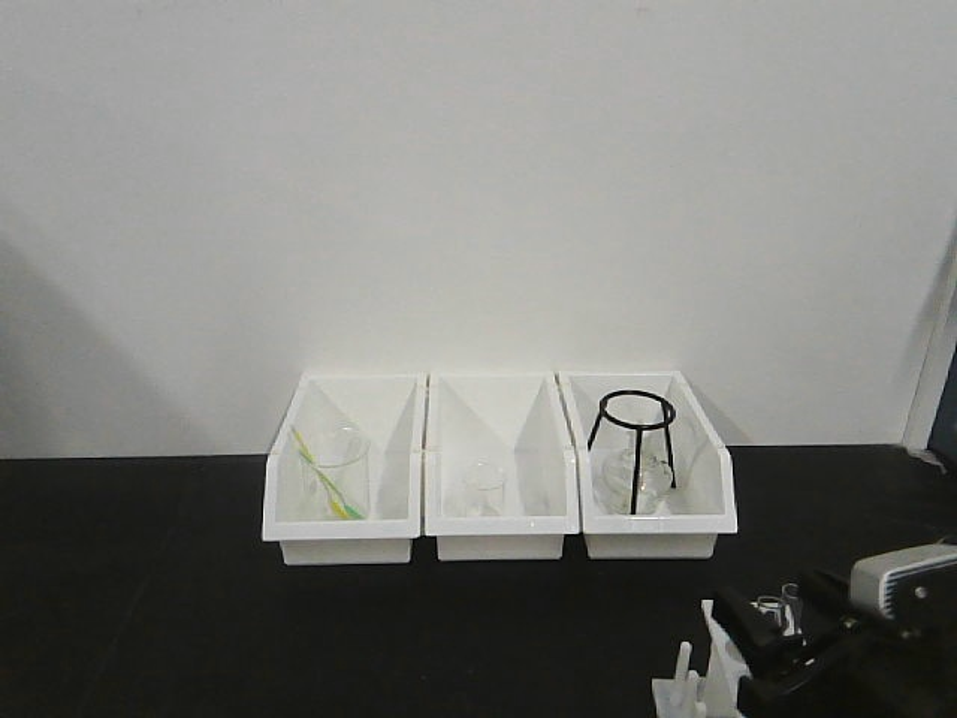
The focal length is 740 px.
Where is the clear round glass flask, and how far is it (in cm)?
(613, 491), 84.0 cm
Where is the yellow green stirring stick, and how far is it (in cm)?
(335, 500), 83.6 cm
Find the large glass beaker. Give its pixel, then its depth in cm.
(331, 461), 92.1 cm
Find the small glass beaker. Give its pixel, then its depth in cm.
(486, 479), 88.2 cm
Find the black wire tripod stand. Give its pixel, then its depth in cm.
(661, 425), 93.5 cm
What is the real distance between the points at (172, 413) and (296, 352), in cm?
18.8
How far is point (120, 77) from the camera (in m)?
0.761
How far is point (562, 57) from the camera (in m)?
0.769
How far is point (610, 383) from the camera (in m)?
0.908
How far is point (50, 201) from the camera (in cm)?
80.9
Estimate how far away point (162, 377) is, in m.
0.910
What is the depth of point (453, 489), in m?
0.879
